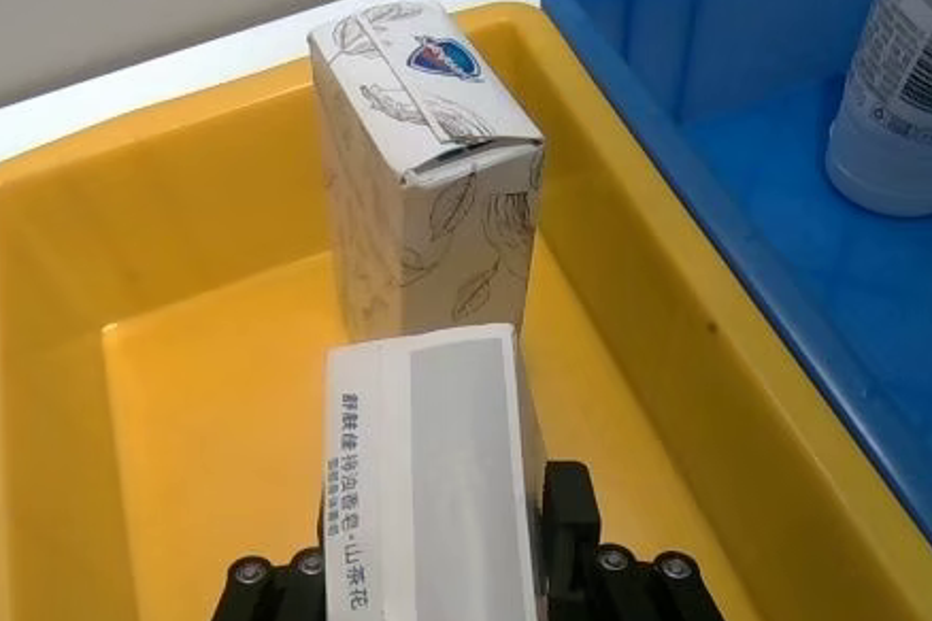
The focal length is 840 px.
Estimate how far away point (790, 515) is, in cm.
17.7
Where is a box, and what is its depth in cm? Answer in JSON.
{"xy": [430, 426], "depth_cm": 15.2}
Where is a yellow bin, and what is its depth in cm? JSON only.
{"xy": [152, 322], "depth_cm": 28.5}
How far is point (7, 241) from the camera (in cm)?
22.7
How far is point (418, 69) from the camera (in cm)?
18.2
